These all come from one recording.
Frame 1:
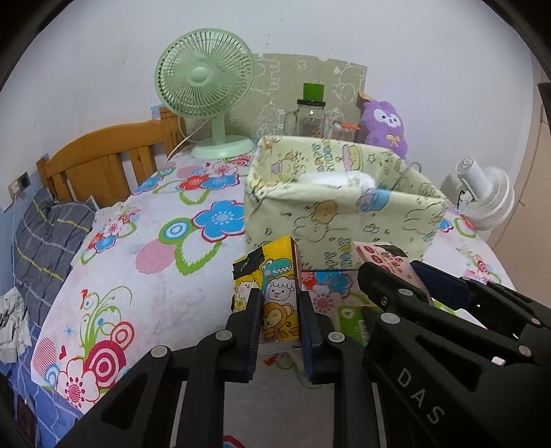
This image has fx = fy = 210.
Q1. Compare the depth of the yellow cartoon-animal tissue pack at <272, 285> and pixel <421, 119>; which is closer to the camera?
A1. the yellow cartoon-animal tissue pack at <272, 285>

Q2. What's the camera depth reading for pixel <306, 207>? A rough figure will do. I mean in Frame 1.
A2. 157mm

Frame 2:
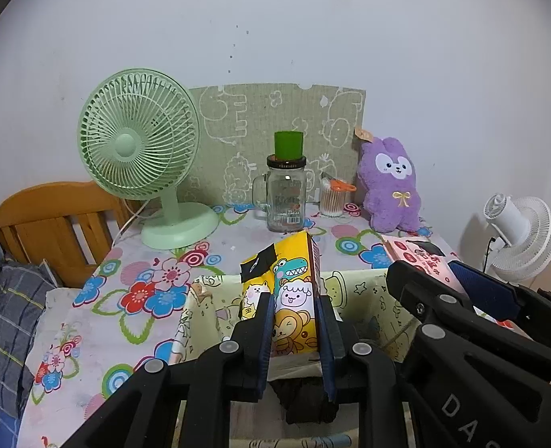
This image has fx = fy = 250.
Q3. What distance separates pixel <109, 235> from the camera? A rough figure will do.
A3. 612mm

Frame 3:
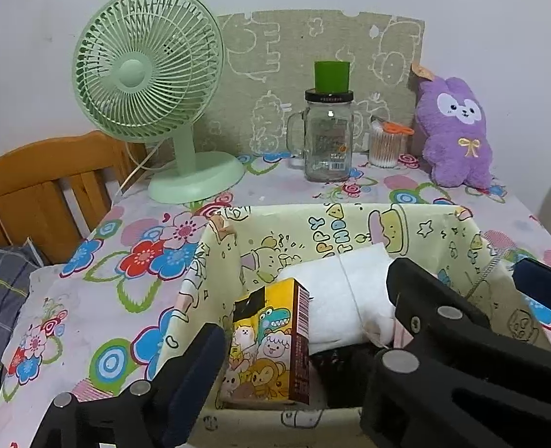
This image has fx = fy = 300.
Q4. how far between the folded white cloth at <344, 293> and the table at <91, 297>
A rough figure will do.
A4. 282mm

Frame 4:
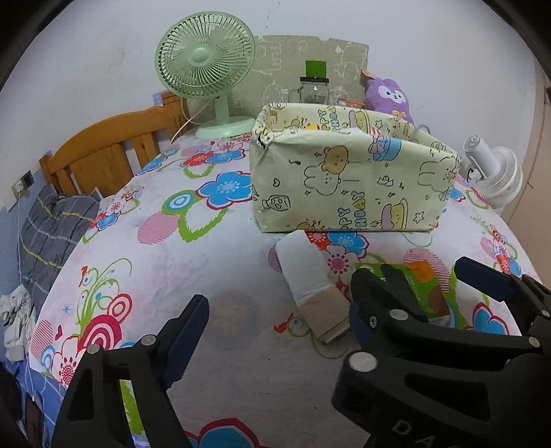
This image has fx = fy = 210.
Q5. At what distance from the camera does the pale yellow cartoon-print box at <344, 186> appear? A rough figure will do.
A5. 160mm

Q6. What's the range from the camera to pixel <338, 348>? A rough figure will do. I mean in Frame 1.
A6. 67mm

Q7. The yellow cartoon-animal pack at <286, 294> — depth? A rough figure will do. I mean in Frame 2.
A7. 117mm

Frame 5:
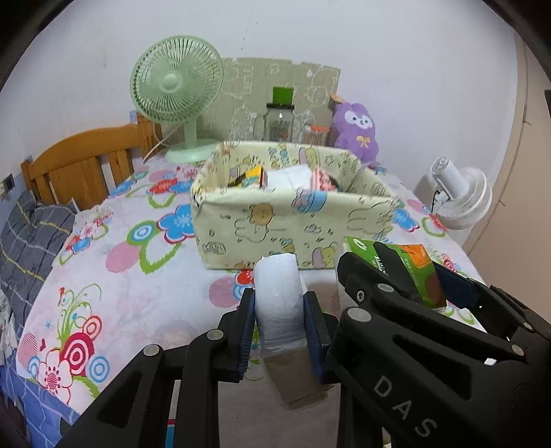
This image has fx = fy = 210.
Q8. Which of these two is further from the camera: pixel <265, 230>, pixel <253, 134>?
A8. pixel <253, 134>

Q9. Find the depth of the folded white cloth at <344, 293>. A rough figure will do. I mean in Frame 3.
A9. 185mm

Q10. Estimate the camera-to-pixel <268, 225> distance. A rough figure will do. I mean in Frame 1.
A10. 167mm

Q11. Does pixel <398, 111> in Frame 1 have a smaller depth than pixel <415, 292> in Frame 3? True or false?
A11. false

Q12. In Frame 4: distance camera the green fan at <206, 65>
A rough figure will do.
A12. 293mm

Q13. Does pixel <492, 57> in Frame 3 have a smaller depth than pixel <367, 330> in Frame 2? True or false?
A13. false

